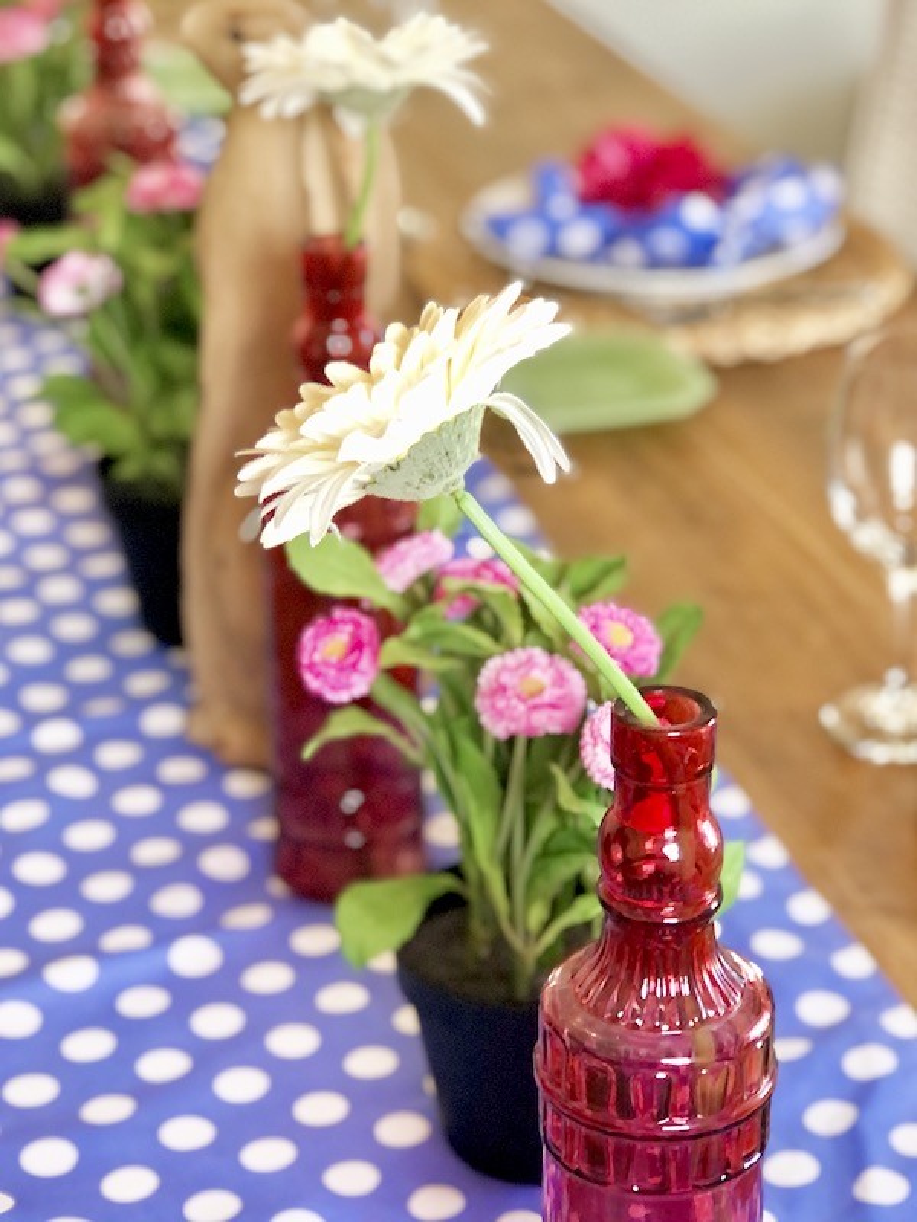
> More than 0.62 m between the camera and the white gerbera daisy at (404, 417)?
Yes.
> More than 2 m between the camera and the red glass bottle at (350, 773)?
No.
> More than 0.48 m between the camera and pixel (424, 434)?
Yes.
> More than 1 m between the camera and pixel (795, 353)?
Yes.
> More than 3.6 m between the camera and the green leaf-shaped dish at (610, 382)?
No.
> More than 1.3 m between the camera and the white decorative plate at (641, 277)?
Yes.
